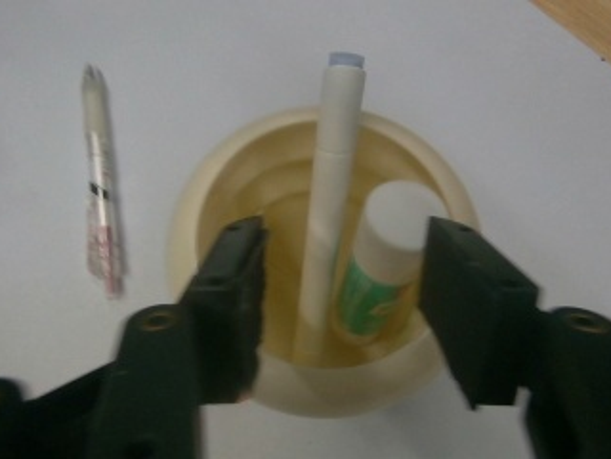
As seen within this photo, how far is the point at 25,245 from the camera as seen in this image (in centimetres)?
22.5

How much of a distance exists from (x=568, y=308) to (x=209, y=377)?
6.4 cm

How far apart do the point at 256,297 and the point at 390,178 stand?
0.283 ft

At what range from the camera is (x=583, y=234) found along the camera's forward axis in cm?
22.8

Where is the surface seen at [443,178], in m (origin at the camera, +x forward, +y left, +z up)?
(0.133, -0.044, 0.016)

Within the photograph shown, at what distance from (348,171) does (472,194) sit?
146mm

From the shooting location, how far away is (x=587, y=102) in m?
0.255

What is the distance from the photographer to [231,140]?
13.5 cm

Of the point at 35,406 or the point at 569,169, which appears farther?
the point at 569,169

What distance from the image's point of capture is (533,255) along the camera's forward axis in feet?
0.733

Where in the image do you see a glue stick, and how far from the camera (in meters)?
[382,259], 0.106 meters

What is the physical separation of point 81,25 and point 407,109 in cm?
22.3

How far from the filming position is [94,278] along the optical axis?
0.719 feet

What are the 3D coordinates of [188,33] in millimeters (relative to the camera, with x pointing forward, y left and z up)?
(272, 78, 129)

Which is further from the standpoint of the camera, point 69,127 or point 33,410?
point 69,127

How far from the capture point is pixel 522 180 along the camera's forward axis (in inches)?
9.37

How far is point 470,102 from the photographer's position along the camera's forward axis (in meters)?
0.255

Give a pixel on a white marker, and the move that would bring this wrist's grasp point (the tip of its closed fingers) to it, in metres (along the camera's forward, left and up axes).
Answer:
[333, 192], offset (0.004, 0.000, 0.019)

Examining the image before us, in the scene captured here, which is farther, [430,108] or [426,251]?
[430,108]
